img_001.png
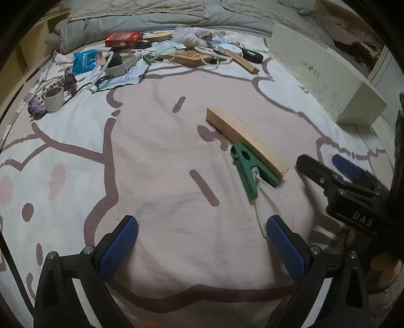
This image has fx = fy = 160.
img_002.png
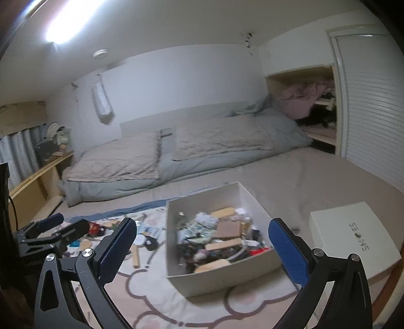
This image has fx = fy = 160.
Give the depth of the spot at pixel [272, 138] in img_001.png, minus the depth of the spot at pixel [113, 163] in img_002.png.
-765 mm

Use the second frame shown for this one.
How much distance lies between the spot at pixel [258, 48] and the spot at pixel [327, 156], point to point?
1210 mm

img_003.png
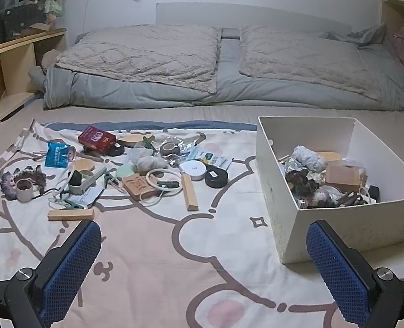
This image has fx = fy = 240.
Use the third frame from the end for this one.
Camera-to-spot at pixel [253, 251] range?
101 mm

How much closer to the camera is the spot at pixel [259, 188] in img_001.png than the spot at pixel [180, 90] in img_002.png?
1041 mm

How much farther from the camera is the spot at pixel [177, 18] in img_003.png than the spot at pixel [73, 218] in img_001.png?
1031 mm

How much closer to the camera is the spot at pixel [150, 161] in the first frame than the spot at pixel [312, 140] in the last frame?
423 mm

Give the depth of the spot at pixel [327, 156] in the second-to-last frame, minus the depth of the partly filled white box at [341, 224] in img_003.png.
499 mm

